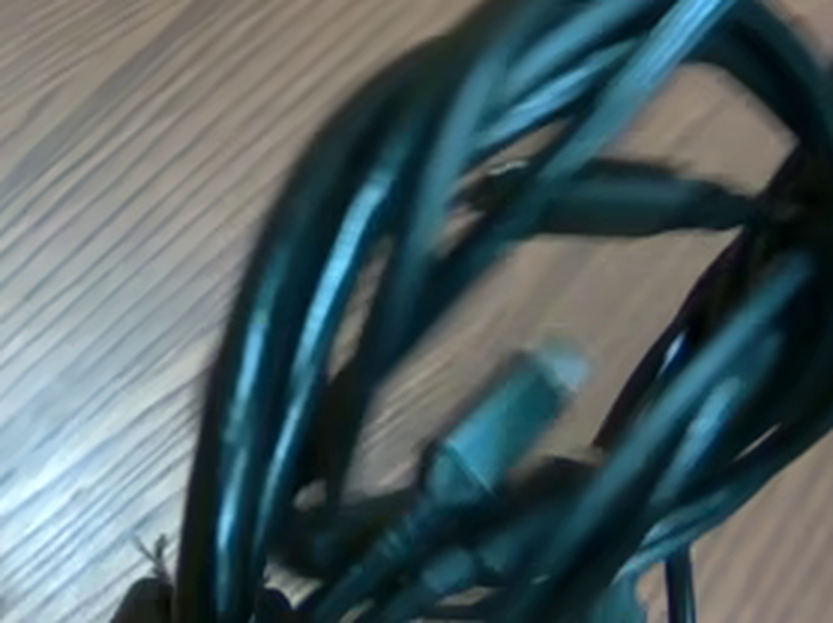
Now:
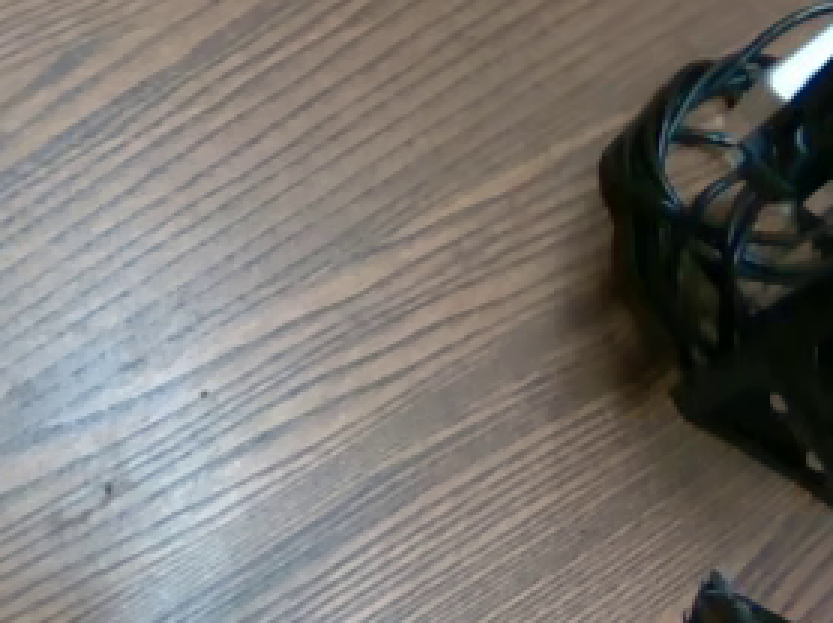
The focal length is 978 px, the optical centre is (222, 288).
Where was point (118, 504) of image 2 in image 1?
[12, 617]
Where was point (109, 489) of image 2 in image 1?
[1, 604]
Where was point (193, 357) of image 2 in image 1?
[62, 459]
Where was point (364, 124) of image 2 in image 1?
[188, 207]
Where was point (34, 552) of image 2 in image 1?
out of view
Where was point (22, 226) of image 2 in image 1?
out of view
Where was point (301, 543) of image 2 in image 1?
hidden
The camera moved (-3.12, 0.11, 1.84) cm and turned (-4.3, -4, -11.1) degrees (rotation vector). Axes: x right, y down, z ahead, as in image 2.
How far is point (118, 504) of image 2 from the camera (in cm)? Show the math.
Match in image 1: (12, 617)
Lens distortion: small
Without the rotation = (12, 617) rotated by (4.3, 4, 11.1) degrees = (35, 495)
Parallax in x = 35 - 118 = -83 px
Pixels from centre = 35 - 222 = -187 px
Depth = (focal length * move right - pixels from centre * move ahead) / parallax = (978 * (-3.12) - (-187) * 1.84) / (-83) = (-3051.36 - (-344.08)) / (-83) = -2707.28 / (-83) = 32.6 cm
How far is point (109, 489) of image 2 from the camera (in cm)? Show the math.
Match in image 1: (1, 604)
Lens distortion: small
Without the rotation = (1, 604) rotated by (4.3, 4, 11.1) degrees = (27, 481)
Parallax in x = 27 - 109 = -82 px
Pixels from centre = 27 - 222 = -195 px
Depth = (focal length * move right - pixels from centre * move ahead) / parallax = (978 * (-3.12) - (-195) * 1.84) / (-82) = (-3051.36 - (-358.8)) / (-82) = -2692.56 / (-82) = 32.8 cm
